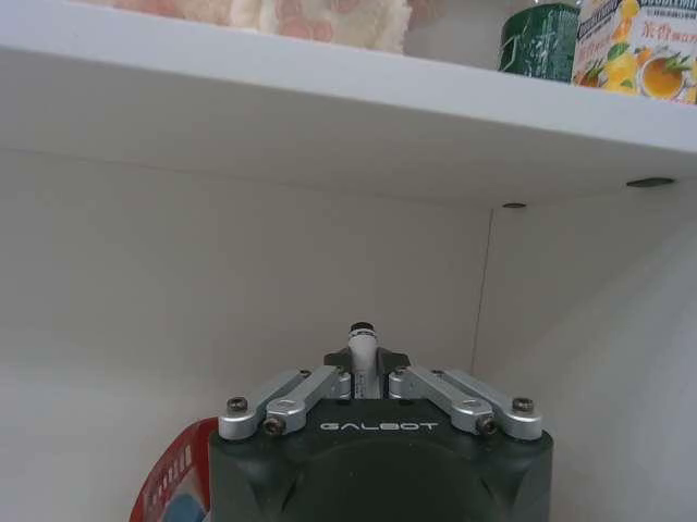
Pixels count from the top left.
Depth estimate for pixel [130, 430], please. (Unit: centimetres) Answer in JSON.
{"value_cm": 37.3}
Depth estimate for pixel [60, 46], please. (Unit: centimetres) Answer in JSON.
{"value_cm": 13.3}
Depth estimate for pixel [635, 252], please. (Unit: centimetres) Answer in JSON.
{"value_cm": 22.3}
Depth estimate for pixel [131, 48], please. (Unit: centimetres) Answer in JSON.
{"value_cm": 13.6}
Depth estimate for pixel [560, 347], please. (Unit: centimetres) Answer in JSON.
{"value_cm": 27.6}
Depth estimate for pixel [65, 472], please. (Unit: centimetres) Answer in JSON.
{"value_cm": 36.9}
